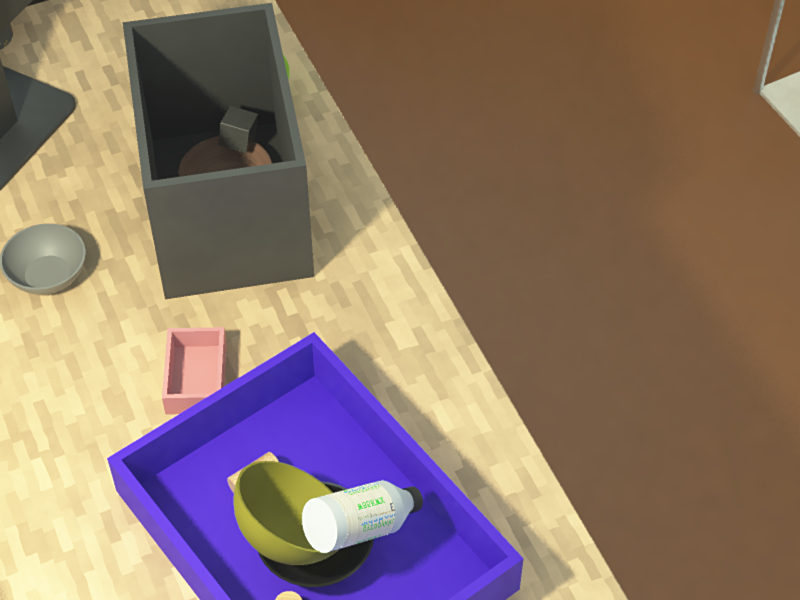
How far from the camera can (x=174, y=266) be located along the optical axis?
2047 mm

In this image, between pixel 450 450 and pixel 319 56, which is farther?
pixel 319 56

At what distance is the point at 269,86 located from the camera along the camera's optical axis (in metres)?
2.230

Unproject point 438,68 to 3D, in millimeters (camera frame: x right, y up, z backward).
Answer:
(83, 497, -3409)

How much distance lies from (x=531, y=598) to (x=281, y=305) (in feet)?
1.724

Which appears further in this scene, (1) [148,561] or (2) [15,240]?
(2) [15,240]

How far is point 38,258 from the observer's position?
2.134 m

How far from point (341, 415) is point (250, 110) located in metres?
0.518

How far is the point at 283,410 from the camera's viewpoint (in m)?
1.986

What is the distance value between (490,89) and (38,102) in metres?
1.294

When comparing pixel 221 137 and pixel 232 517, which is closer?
pixel 232 517

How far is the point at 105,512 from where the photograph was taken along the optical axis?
6.236 feet

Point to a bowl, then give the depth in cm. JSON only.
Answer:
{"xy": [43, 258], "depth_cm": 213.5}

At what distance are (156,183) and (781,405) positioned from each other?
4.626ft

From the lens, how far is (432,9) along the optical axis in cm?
352.3

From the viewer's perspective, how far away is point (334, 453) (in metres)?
1.947

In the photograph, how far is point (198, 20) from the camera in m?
2.110

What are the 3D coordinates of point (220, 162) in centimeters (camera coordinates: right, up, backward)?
(-25.3, 19.4, -223.6)
